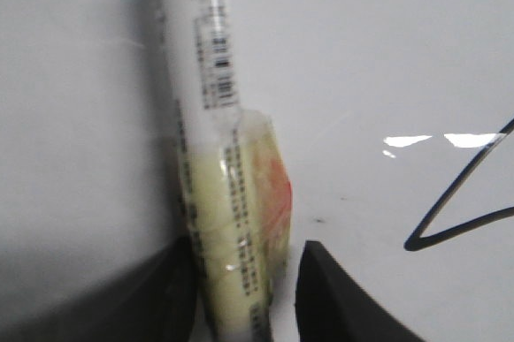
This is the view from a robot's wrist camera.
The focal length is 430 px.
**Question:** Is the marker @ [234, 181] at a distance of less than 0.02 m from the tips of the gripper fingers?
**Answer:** Nope

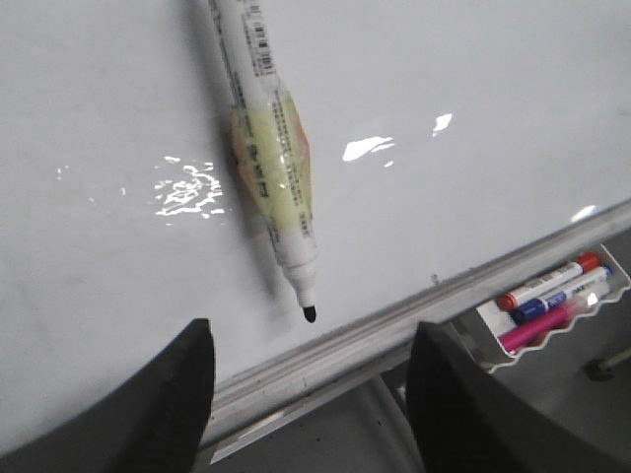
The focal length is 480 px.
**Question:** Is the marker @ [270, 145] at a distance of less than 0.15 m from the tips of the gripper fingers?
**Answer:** Yep

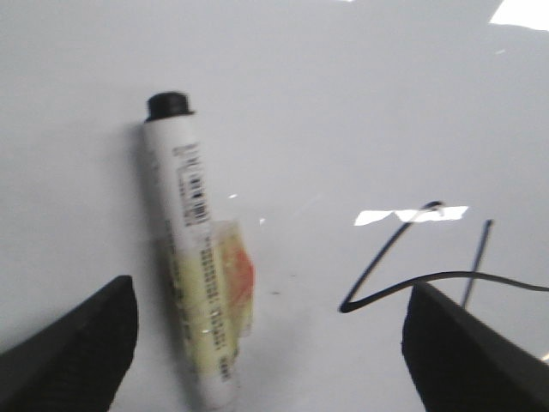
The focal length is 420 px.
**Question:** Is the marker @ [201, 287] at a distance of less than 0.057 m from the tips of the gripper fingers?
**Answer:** Yep

